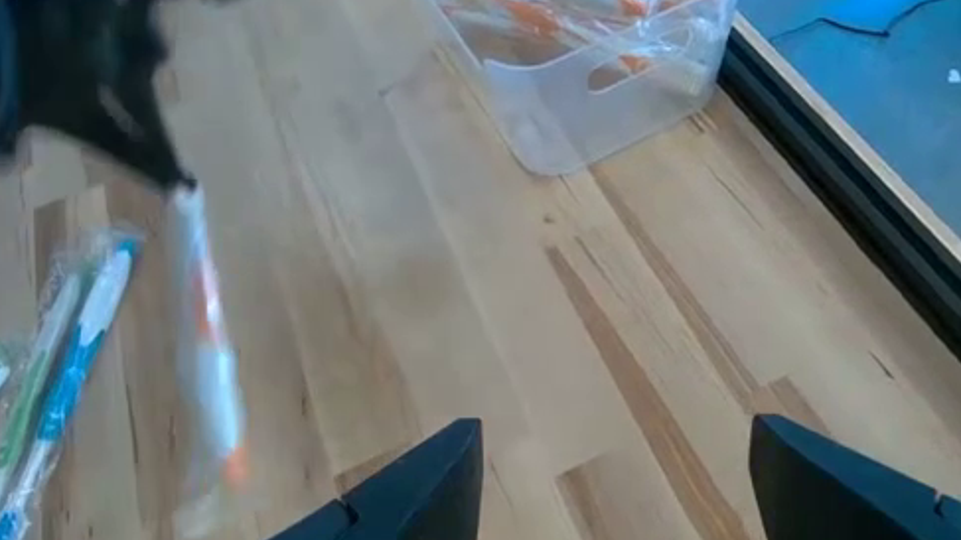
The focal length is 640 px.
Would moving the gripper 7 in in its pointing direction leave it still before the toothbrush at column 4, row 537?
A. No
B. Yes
A
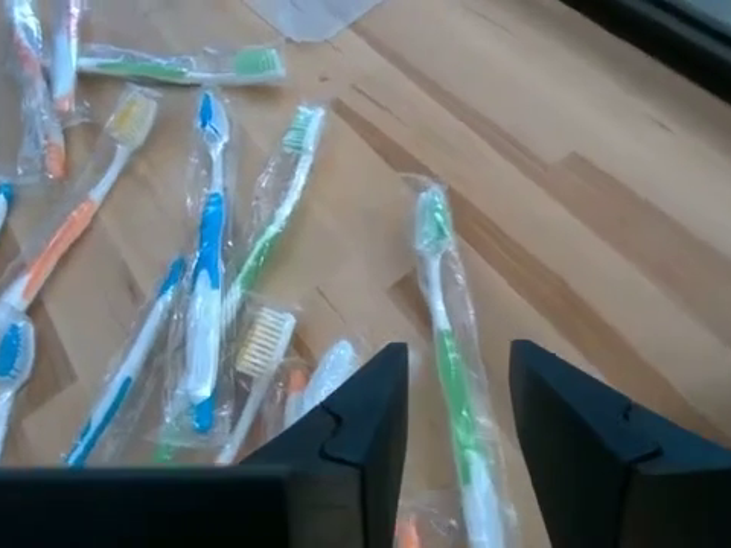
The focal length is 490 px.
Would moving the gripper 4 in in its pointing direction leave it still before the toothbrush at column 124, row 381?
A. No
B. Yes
A
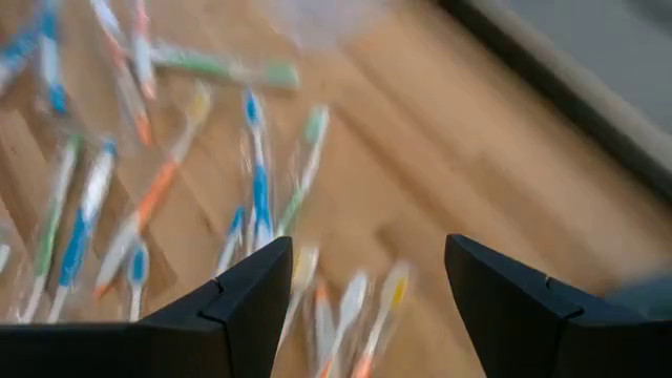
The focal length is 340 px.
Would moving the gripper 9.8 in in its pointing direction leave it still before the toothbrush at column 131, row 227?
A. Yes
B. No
B
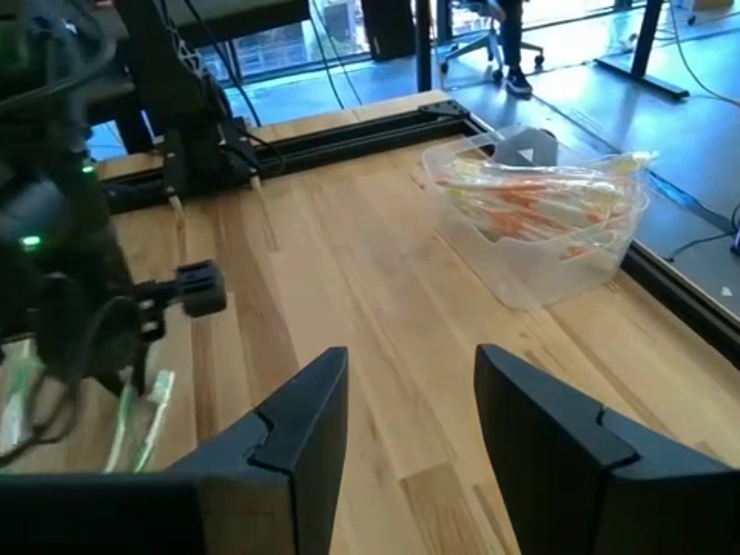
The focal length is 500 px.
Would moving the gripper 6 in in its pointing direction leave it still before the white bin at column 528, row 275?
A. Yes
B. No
A
